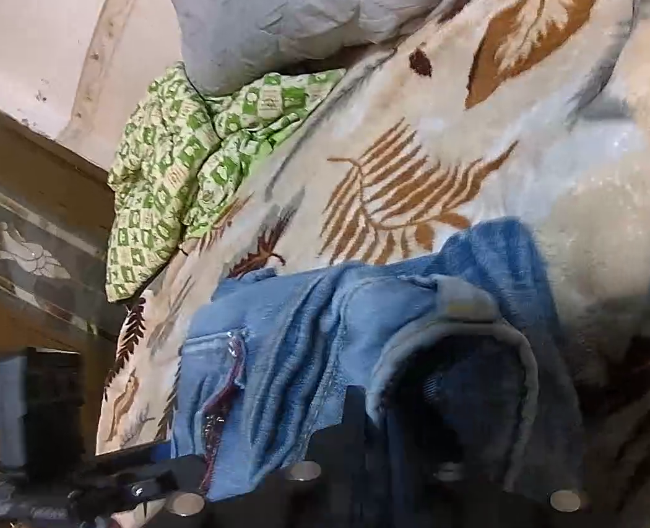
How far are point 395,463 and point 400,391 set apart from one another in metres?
0.03

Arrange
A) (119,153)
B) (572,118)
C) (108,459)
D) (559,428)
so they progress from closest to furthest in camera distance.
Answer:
(559,428) → (572,118) → (108,459) → (119,153)

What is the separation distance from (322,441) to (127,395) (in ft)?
2.01

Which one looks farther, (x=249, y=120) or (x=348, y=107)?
(x=249, y=120)

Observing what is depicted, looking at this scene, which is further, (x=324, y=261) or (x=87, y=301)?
(x=87, y=301)

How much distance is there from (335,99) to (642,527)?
0.45 meters

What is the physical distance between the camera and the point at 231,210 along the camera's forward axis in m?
0.52

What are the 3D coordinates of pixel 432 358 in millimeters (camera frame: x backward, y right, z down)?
(-100, 29, 26)

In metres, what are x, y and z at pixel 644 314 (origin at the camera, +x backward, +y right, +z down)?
(-0.084, 0.094, 0.013)

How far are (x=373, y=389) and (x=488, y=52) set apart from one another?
24.9 centimetres

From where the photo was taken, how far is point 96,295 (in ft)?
3.60

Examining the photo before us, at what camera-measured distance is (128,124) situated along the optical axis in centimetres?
76.5

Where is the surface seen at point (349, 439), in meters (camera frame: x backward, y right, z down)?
(-0.089, 0.005, 0.044)

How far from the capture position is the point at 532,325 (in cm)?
9.6

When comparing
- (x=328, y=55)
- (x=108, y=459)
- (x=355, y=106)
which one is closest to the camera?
(x=108, y=459)

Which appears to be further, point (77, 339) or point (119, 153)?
point (77, 339)

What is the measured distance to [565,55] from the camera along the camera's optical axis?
6.58 inches

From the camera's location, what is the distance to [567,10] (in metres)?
0.18

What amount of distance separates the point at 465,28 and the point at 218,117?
44.1 cm

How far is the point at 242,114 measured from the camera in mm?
537

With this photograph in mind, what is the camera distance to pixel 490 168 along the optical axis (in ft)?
0.56

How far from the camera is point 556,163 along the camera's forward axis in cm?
10.7

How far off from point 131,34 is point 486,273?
1131mm
